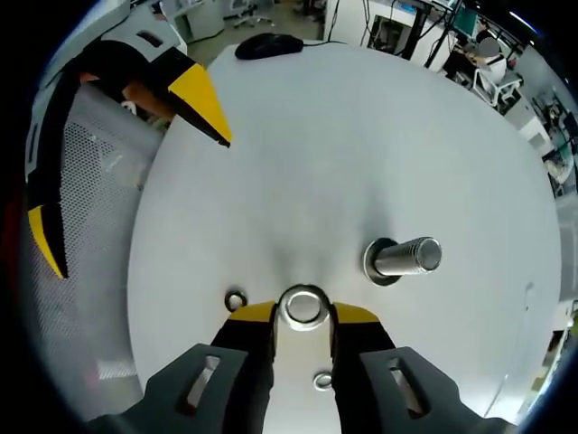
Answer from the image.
> Estimate the depth separation of the small washer at (236,298) relative to the spot at pixel (228,322).
57 millimetres
> Estimate the depth separation of the spot at pixel (271,165) relative to the spot at pixel (212,311).
32 millimetres
> Estimate the depth separation of the large washer at (289,302) relative to the spot at pixel (419,245).
47 millimetres
> Estimate the depth separation of the spot at pixel (317,95) relative to the spot at pixel (234,243).
43 millimetres
